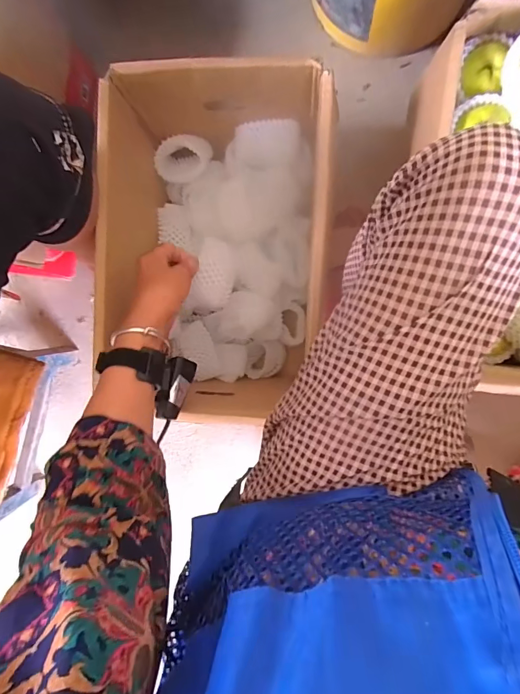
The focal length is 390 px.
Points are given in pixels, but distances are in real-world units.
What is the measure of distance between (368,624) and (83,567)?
0.16 metres

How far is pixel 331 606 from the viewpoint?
0.16 m

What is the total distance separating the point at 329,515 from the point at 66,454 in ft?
0.71

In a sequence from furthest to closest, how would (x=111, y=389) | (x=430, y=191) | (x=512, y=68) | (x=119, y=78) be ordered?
(x=119, y=78) → (x=512, y=68) → (x=111, y=389) → (x=430, y=191)

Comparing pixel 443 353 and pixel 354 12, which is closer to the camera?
pixel 443 353

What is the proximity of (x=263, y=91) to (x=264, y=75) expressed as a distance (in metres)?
0.04

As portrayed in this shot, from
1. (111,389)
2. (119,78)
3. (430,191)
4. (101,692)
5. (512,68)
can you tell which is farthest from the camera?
(119,78)

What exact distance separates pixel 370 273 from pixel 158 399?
270 millimetres

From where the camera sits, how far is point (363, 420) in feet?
0.93

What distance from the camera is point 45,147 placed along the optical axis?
1.074 ft

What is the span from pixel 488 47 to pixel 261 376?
0.52m

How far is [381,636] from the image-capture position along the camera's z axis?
144mm

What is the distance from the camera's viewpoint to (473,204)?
240mm

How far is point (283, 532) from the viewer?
0.23 m

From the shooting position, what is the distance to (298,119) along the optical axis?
553 mm

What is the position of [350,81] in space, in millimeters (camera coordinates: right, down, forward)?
(161, -473, 699)

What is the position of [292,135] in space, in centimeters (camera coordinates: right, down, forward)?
(4.6, -30.4, 56.6)

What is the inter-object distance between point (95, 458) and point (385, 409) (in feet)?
0.75

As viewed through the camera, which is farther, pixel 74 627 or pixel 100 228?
pixel 100 228

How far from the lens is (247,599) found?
0.614ft

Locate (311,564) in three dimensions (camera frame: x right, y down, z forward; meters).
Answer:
(0.025, 0.107, 0.194)

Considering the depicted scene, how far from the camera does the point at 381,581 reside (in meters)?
0.16

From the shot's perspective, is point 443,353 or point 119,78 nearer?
point 443,353
